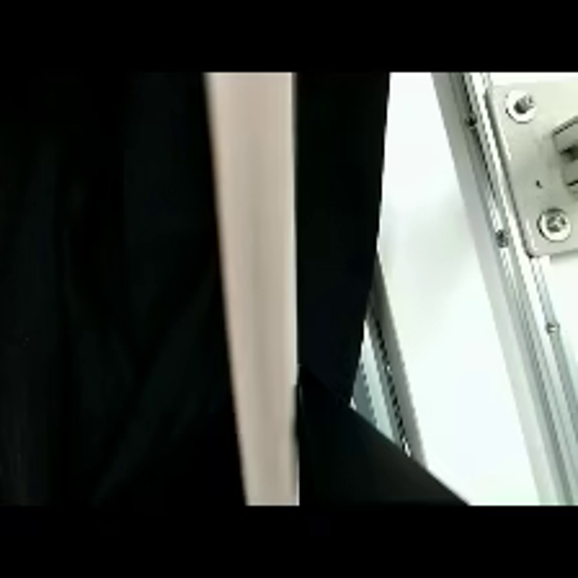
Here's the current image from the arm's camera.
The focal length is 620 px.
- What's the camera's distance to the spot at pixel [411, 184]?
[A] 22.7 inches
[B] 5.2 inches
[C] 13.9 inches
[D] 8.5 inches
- [C] 13.9 inches
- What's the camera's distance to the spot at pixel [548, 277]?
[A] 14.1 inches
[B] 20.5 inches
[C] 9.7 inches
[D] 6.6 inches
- [A] 14.1 inches
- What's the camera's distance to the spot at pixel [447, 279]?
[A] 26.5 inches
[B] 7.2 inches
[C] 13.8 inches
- [C] 13.8 inches
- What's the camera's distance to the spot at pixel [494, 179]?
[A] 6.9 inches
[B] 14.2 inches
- [B] 14.2 inches
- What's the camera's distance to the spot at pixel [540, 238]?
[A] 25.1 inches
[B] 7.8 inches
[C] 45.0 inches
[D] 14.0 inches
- [D] 14.0 inches
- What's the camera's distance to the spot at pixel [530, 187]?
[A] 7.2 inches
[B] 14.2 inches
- [B] 14.2 inches
